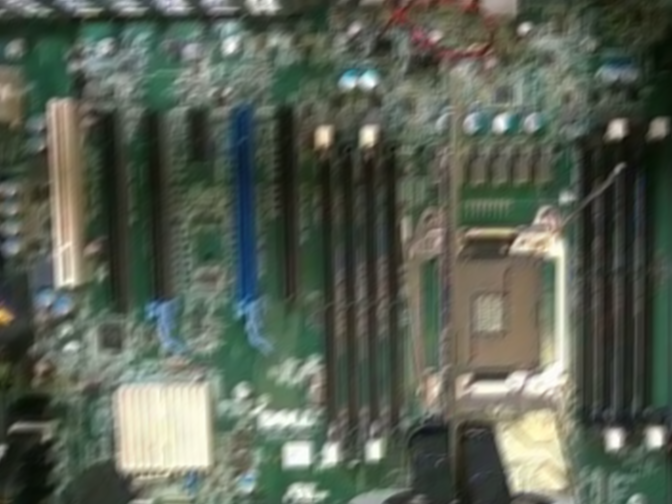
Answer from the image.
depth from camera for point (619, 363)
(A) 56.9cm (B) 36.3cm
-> B
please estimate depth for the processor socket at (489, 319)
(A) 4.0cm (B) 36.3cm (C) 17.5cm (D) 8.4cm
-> B
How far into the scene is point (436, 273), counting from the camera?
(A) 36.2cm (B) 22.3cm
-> A
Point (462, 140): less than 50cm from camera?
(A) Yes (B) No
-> A
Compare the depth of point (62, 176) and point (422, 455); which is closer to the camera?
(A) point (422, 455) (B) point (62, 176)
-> A
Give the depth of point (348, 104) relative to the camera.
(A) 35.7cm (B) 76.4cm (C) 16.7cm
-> A
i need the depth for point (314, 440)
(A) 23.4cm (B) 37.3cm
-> B
